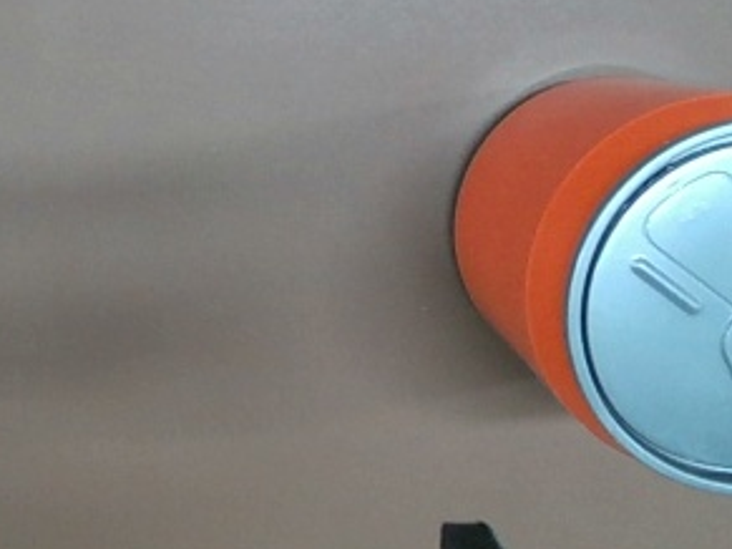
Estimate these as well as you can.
Let me know the depth of the point at (642, 295). Give it in cm. Digits only.
Answer: 44.5
The point at (300, 220) is how far from the camera in cm? Digits only.
Answer: 62.4
what depth is the point at (116, 210) at
Give it in cm. Digits only.
Answer: 61.0
Depth of the point at (310, 187) from the viewer in cm? Digits only.
Answer: 62.0
Estimate the distance from the camera to the point at (101, 313). Give it in cm. Digits only.
Answer: 62.5
